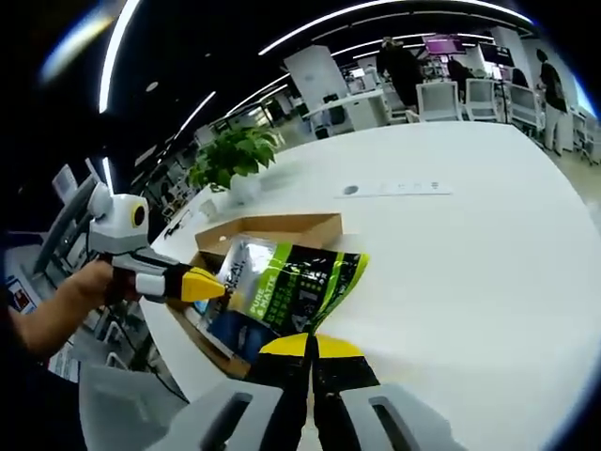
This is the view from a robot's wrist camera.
Out of pixel (423, 277) and pixel (376, 136), which one is the farther away?
Answer:
Pixel (376, 136) is the farther one.
Camera distance of pixel (377, 365)?
Answer:
Estimated at 19.4 centimeters.
In this picture, how far from the camera is pixel (353, 363)?
Answer:
7.0 centimeters from the camera.
